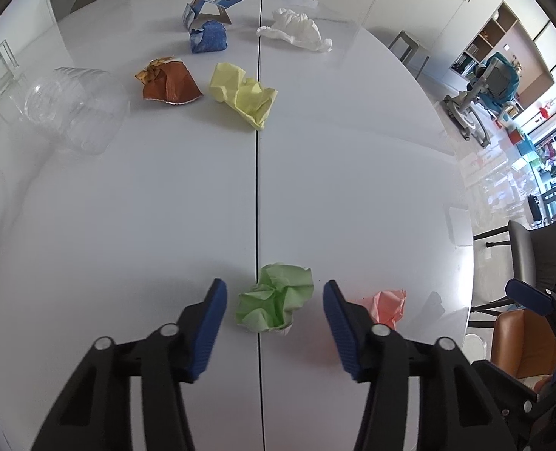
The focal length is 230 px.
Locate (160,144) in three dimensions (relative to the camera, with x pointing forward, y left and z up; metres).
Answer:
(0.149, 0.086, 0.061)

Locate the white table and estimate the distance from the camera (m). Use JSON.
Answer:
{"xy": [164, 211], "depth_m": 0.135}

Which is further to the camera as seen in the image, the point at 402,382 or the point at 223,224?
the point at 223,224

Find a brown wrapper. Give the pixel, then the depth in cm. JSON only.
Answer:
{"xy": [168, 84], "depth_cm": 15.0}

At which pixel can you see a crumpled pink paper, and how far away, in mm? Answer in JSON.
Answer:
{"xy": [389, 306], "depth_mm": 121}

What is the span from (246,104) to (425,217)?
0.172 metres

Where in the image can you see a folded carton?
(210,10)

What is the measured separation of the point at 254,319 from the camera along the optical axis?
102 millimetres

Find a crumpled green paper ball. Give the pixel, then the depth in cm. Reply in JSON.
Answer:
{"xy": [275, 302], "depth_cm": 10.7}

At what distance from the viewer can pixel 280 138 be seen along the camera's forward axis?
0.549 ft

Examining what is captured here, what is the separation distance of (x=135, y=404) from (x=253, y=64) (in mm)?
301

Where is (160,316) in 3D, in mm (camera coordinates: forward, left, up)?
(116, 69, -53)

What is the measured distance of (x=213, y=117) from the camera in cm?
16.3

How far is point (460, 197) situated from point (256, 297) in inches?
9.27

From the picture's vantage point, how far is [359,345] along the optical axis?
0.228 feet

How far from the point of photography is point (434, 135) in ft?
0.707

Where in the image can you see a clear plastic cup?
(74, 106)

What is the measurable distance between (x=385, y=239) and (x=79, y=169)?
0.244 meters

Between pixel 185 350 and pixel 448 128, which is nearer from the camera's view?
pixel 185 350

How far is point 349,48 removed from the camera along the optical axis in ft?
0.797

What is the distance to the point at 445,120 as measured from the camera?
5.014 feet

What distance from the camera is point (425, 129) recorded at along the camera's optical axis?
21.5 cm
